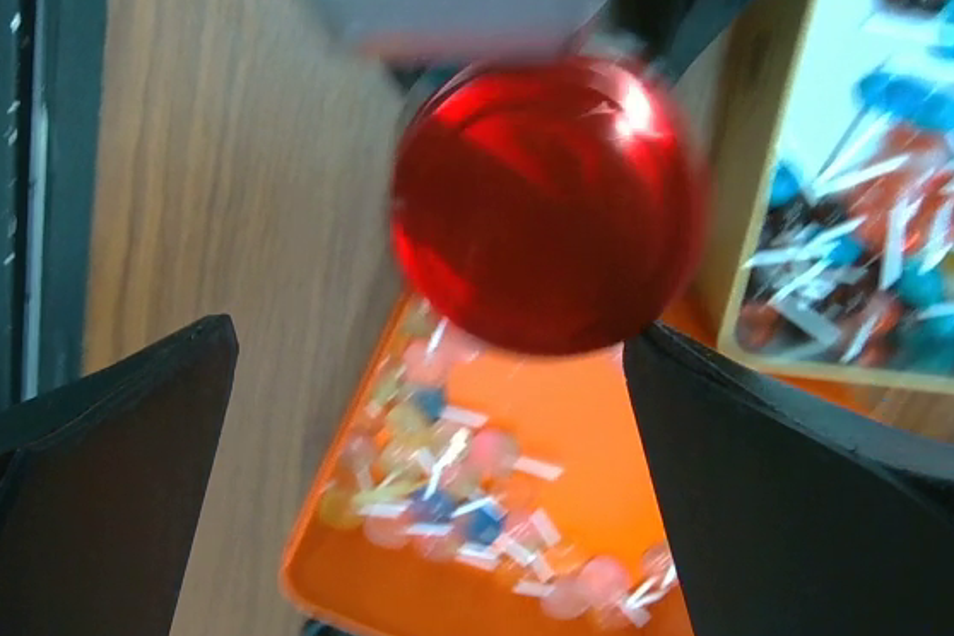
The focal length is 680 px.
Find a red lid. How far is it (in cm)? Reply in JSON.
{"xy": [547, 202], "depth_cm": 12.5}
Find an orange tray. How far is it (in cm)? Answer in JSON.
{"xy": [566, 412], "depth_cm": 29.9}
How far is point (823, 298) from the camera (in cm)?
24.8
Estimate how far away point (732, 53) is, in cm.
23.7
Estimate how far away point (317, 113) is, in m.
0.263
